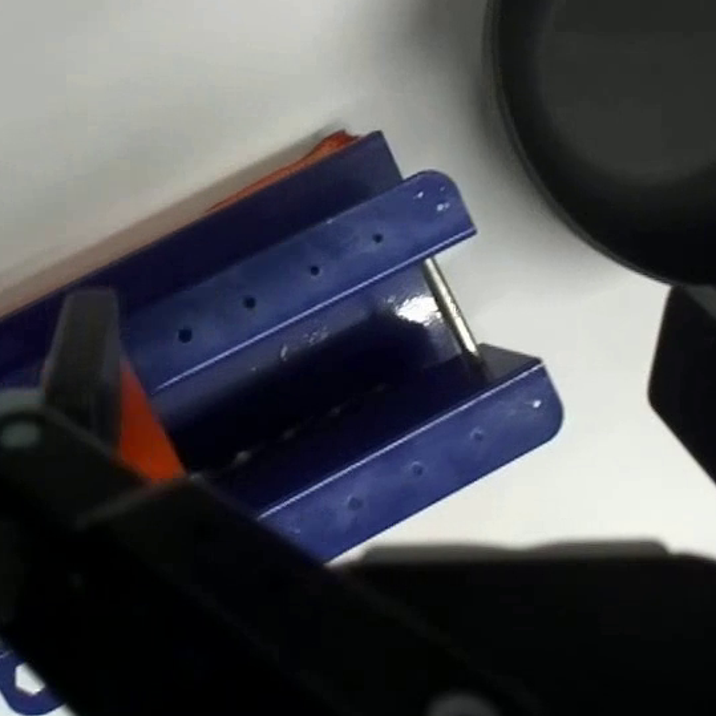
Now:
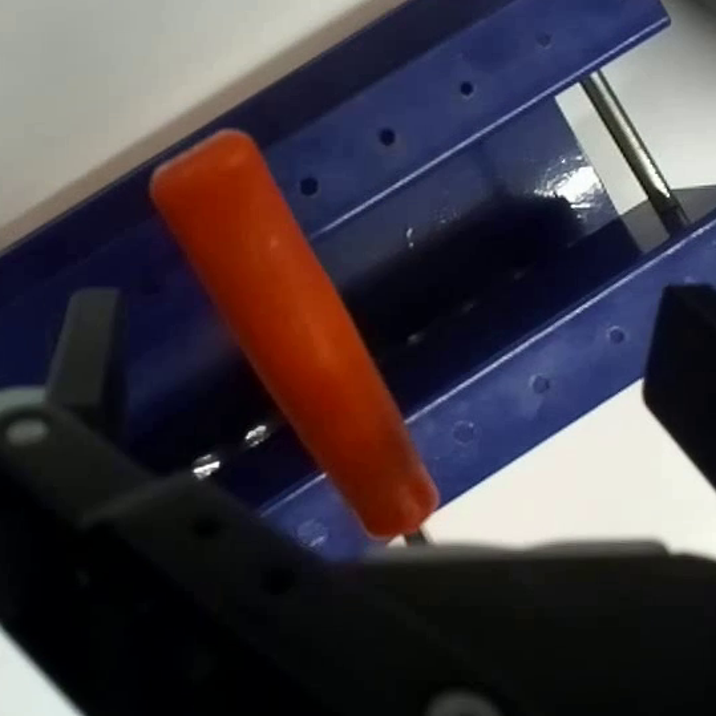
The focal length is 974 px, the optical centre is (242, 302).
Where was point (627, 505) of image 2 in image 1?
hidden
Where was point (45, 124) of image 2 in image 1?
out of view
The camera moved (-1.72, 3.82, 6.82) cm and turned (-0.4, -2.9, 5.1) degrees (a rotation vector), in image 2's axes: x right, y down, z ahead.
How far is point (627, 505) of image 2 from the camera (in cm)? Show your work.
Same point in image 1: hidden, so can't triangulate
Estimated depth ~ 30.4 cm
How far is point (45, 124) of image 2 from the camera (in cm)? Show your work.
Same point in image 1: out of view, so can't triangulate
Estimated depth ~ 29.1 cm
